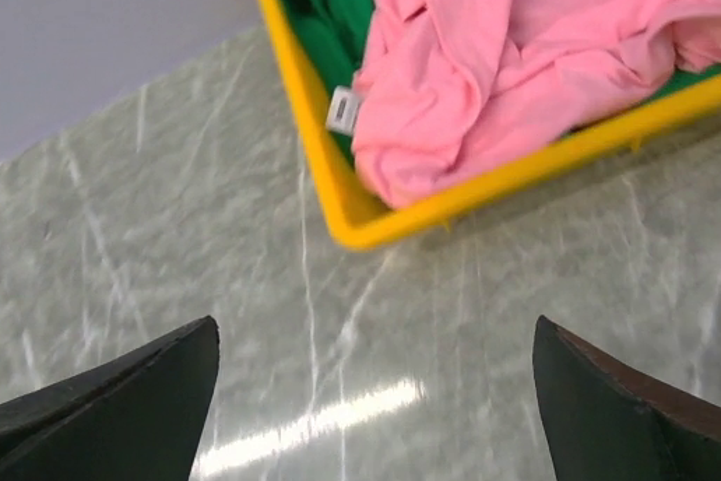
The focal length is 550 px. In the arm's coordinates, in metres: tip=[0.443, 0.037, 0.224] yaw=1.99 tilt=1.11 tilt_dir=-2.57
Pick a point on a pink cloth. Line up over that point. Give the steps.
Pink cloth: at (510, 39)
Spot straight below the gripper: (489, 365)
Error right in the image ≈ 0.025 m
Error up in the image ≈ 0.204 m
Image right, in the arm's axes = (cos(yaw), sin(yaw)) = (cos(1.99), sin(1.99)) = (-0.407, 0.913)
Image up, in the arm's axes = (-sin(yaw), cos(yaw)) = (-0.913, -0.407)
Move = error right × image right + error up × image up = 0.025 × (-0.407, 0.913) + 0.204 × (-0.913, -0.407) = (-0.196, -0.060) m
Goal = tip + move = (0.443, 0.037) + (-0.196, -0.060) = (0.247, -0.023) m
Distance to move = √((-0.196)² + (-0.060)²) = 0.205 m
Already lined up (within 0.02 m)? 0.205 ≥ 0.02, so no
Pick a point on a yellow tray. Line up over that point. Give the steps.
Yellow tray: at (361, 221)
Spot straight below the gripper: (489, 365)
Error right in the image ≈ -0.070 m
Error up in the image ≈ 0.087 m
Image right, in the arm's axes = (cos(yaw), sin(yaw)) = (cos(1.99), sin(1.99)) = (-0.407, 0.913)
Image up, in the arm's axes = (-sin(yaw), cos(yaw)) = (-0.913, -0.407)
Move = error right × image right + error up × image up = -0.070 × (-0.407, 0.913) + 0.087 × (-0.913, -0.407) = (-0.051, -0.099) m
Goal = tip + move = (0.443, 0.037) + (-0.051, -0.099) = (0.392, -0.062) m
Distance to move = √((-0.051)² + (-0.099)²) = 0.111 m
Already lined up (within 0.02 m)? 0.111 ≥ 0.02, so no
